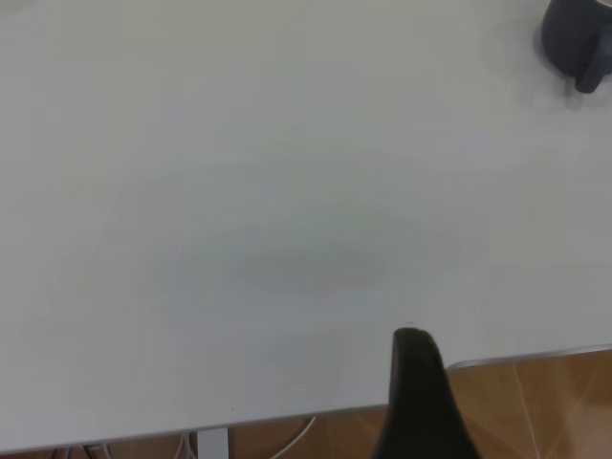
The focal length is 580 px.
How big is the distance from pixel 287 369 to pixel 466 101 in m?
0.30

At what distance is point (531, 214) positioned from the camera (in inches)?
19.45

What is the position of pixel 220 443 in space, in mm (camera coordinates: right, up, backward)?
(-181, -407, -1158)

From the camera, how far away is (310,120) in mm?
545

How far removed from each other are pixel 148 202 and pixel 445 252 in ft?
0.85

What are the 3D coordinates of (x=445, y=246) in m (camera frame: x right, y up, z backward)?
(0.110, -0.008, -0.484)

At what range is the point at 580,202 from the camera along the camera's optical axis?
1.634 ft

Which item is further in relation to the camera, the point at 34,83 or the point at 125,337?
the point at 34,83

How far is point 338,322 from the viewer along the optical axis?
1.508 feet

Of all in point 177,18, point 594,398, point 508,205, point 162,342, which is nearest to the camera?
point 162,342

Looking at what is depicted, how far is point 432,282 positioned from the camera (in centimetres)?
47.1

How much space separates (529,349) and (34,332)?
0.38 m

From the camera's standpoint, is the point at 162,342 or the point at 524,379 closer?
the point at 162,342

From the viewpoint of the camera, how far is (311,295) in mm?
470

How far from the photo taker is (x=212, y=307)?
46.9cm

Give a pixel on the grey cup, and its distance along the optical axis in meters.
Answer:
(579,38), 0.488 meters

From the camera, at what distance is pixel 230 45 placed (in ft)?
1.93

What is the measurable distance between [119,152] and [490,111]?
0.34 meters
